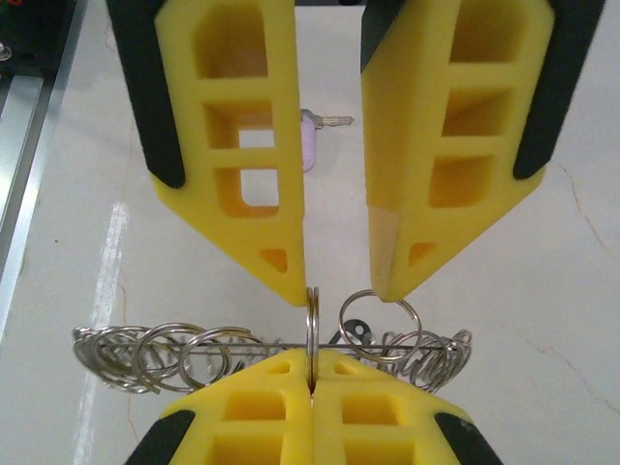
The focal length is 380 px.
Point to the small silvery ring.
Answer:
[312,325]

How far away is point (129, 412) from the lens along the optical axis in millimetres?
220

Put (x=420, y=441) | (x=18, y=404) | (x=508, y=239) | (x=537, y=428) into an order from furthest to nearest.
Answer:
(x=508, y=239)
(x=537, y=428)
(x=18, y=404)
(x=420, y=441)

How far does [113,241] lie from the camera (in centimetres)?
25.3

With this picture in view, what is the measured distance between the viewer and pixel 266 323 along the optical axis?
24.7cm

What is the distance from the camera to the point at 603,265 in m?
0.292

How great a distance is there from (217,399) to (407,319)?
0.210 meters

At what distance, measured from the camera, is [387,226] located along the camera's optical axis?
0.079m

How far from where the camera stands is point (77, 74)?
295 millimetres

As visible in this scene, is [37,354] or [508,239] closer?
[37,354]

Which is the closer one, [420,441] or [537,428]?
[420,441]

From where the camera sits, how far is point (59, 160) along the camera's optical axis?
10.56 inches

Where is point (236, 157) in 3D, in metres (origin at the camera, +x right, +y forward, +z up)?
(-0.012, 0.062, 0.012)

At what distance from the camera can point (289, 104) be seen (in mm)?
57

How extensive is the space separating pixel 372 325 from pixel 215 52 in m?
0.221

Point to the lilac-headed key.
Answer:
(308,147)

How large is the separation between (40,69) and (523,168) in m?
0.343

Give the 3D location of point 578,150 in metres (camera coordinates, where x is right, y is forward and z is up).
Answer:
(0.237, 0.329, 0.072)

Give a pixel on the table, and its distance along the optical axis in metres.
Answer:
(542, 320), 0.271 metres
